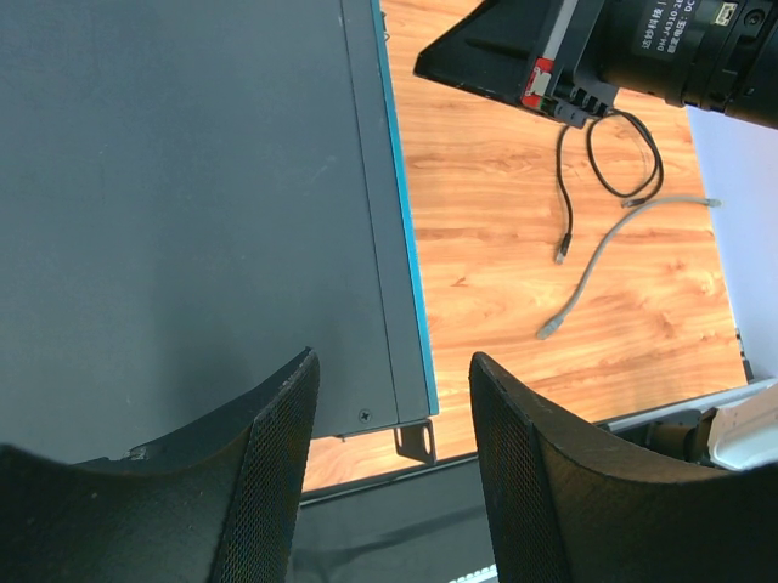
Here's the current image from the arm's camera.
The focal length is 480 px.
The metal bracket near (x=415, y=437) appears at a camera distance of 21.2cm.
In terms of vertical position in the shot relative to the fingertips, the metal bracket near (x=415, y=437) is further down.
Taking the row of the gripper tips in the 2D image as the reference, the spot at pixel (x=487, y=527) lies below it.
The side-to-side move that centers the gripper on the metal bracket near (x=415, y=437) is 0.9cm right.
